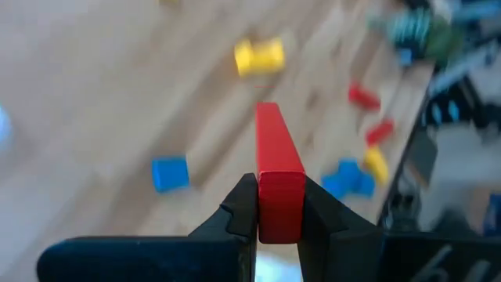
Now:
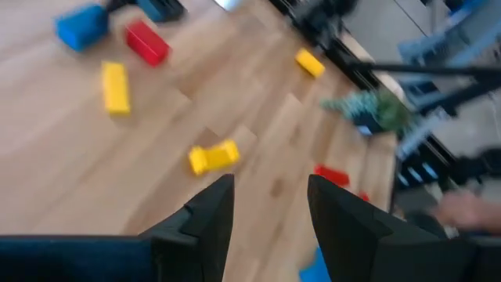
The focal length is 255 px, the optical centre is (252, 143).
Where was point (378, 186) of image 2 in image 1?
[404, 116]
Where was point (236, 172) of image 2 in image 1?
[277, 77]
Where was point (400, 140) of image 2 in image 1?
[435, 74]
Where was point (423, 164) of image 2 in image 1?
[450, 103]
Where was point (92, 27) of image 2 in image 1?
out of view
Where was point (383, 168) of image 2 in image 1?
[412, 99]
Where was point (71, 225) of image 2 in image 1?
[126, 101]
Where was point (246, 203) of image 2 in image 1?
[284, 109]
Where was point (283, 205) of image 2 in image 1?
[316, 117]
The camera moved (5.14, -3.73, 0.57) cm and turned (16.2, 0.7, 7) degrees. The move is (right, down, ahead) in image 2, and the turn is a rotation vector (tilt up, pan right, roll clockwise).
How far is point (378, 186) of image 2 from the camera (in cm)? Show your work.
Match in image 1: (404, 116)
Lens distortion: small
With the camera's turn undone = (404, 116) rotated by (-16.2, -0.7, -7) degrees = (400, 170)
Disparity in x = 400 - 378 = 22 px
Pixels from centre = 400 - 252 = 148 px
Depth = (focal length * move right - pixels from centre * move ahead) / disparity = (255 * 5.14 - 148 * 0.57) / 22 = (1310.7 - 84.36) / 22 = 1226.34 / 22 = 55.7 cm
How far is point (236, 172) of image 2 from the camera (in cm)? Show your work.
Match in image 1: (277, 77)
Lens distortion: small
With the camera's turn undone = (277, 77) rotated by (-16.2, -0.7, -7) degrees = (269, 148)
Disparity in x = 269 - 236 = 33 px
Pixels from centre = 269 - 252 = 17 px
Depth = (focal length * move right - pixels from centre * move ahead) / disparity = (255 * 5.14 - 17 * 0.57) / 33 = (1310.7 - 9.69) / 33 = 1301.01 / 33 = 39.4 cm
